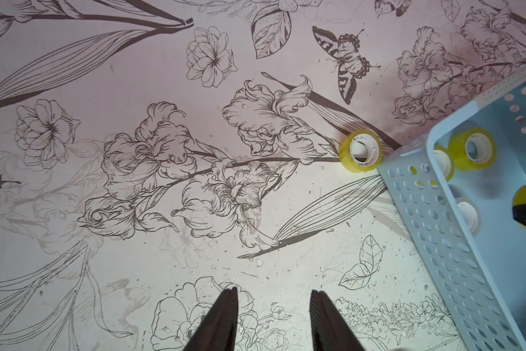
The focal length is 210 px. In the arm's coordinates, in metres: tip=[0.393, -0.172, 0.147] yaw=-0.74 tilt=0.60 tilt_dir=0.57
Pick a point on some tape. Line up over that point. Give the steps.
Tape: pixel (361, 148)
Going straight down, the gripper lands at: (254, 247)
Gap right in the image ≈ 0.129 m
Gap up in the image ≈ 0.105 m
Image right, in the arm's axes = (cos(yaw), sin(yaw)) = (cos(-0.74), sin(-0.74)) = (0.738, -0.674)
Image up, in the arm's axes = (-sin(yaw), cos(yaw)) = (0.674, 0.738)
Move = gap right * image right + gap up * image up = 0.129 * (0.738, -0.674) + 0.105 * (0.674, 0.738) = (0.166, -0.009) m
Goal = tip + move = (0.393, -0.172) + (0.166, -0.009) = (0.559, -0.181) m
Distance to move = sqrt(0.166^2 + (-0.009)^2) = 0.166 m
Lined up to begin with (within 0.02 m)? 0.166 >= 0.02, so no
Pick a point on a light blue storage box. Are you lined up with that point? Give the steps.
Light blue storage box: pixel (510, 282)
Going straight down, the gripper lands at: (254, 247)
Gap right in the image ≈ 0.331 m
Gap up in the image ≈ -0.053 m
Image right, in the arm's axes = (cos(yaw), sin(yaw)) = (cos(-0.74), sin(-0.74)) = (0.738, -0.674)
Image up, in the arm's axes = (-sin(yaw), cos(yaw)) = (0.674, 0.738)
Move = gap right * image right + gap up * image up = 0.331 * (0.738, -0.674) + (-0.053) * (0.674, 0.738) = (0.209, -0.262) m
Goal = tip + move = (0.393, -0.172) + (0.209, -0.262) = (0.602, -0.434) m
Distance to move = sqrt(0.209^2 + (-0.262)^2) = 0.335 m
Lined up (within 0.02 m)? 0.335 >= 0.02, so no
